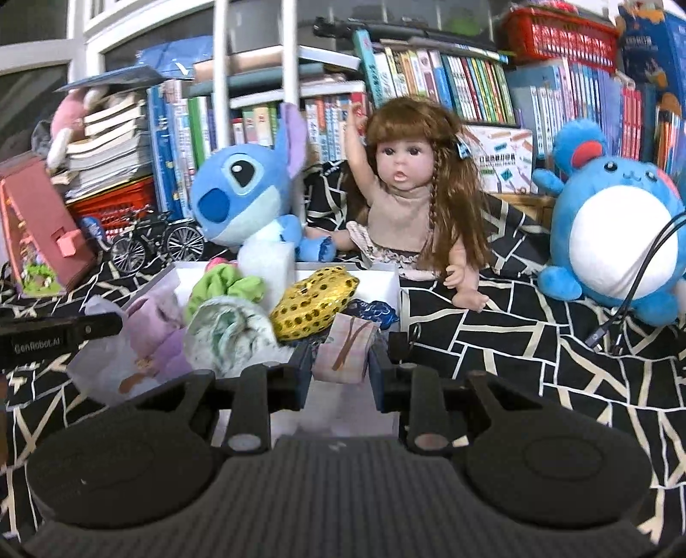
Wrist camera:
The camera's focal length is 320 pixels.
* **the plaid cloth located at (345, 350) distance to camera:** 13.4 centimeters
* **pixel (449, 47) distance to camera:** 36.7 centimeters
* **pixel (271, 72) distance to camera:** 39.0 centimeters
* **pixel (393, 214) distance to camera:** 36.5 centimeters
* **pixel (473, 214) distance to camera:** 31.8 centimeters
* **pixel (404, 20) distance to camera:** 52.8 centimeters
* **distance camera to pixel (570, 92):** 33.4 centimeters
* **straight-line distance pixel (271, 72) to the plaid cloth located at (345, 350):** 42.4 centimeters
